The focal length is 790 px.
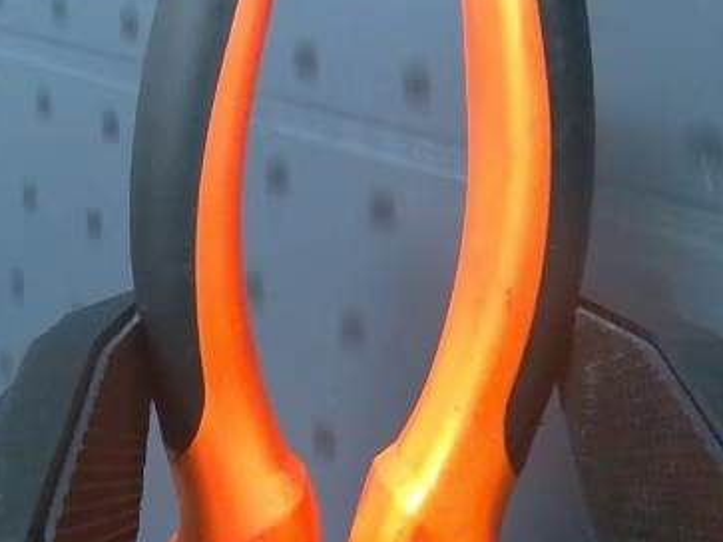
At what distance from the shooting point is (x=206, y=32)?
0.077 metres

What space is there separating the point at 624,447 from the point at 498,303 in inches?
0.75

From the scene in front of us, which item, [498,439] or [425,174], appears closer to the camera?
[498,439]

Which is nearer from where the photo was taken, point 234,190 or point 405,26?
point 234,190

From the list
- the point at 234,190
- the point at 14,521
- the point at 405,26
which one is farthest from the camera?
the point at 405,26

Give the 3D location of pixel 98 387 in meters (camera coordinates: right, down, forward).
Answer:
(-0.025, 0.011, 0.072)

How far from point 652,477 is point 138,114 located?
6.2 centimetres

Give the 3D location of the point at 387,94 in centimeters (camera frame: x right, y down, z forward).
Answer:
(0.4, -3.2, 14.1)

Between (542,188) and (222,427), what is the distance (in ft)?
0.136

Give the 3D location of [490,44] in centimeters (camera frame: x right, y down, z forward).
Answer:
(1.3, -2.4, 8.3)

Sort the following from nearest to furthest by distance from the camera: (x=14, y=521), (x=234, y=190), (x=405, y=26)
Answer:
(x=14, y=521)
(x=234, y=190)
(x=405, y=26)

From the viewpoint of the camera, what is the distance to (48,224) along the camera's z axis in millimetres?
179

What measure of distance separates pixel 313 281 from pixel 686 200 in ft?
0.213

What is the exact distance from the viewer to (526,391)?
0.085 m

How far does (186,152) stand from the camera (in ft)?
0.253

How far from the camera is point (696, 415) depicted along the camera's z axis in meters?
0.074

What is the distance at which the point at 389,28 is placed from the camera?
140mm

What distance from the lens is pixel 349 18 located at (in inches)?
5.63

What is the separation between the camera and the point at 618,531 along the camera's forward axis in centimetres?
8.5

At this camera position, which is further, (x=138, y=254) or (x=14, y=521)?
(x=138, y=254)

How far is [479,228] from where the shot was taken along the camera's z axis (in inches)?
3.35

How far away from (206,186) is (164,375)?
0.068 feet

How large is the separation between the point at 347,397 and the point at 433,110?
0.179ft
